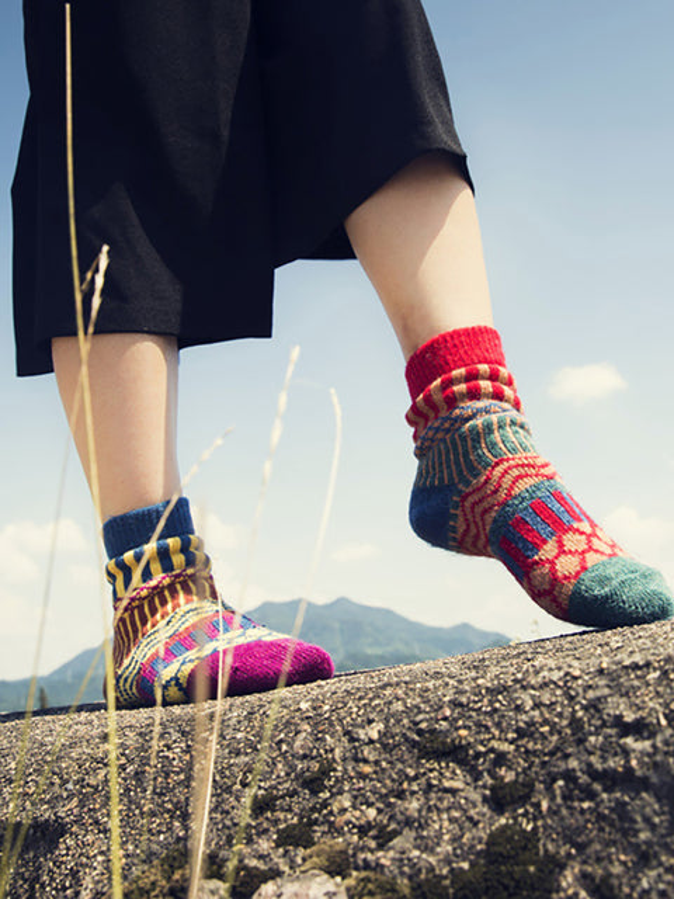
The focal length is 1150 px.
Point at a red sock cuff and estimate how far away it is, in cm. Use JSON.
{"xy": [452, 356], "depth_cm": 96.5}
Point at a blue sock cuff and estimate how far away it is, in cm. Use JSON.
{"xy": [145, 527], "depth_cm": 99.2}
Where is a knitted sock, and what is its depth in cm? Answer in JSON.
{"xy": [188, 621], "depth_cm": 97.0}
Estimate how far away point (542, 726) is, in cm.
68.8
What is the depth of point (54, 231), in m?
1.033
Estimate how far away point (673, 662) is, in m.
0.688
